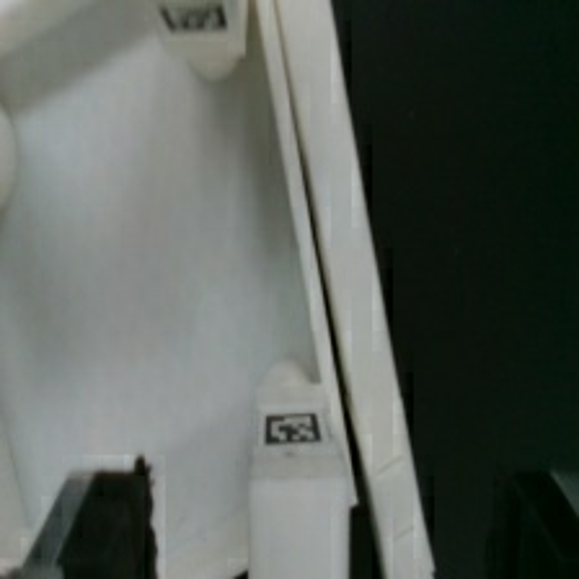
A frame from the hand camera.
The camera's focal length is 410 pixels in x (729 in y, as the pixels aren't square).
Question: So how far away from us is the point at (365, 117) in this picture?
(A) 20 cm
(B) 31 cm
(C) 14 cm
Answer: A

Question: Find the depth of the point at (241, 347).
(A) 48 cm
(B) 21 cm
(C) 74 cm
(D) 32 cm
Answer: B

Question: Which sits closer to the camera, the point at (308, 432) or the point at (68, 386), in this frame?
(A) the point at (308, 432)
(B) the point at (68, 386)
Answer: A

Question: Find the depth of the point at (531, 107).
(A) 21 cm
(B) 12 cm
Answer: A

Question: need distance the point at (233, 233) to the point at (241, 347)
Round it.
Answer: 3 cm.

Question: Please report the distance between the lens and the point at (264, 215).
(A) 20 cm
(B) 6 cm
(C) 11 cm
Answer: A

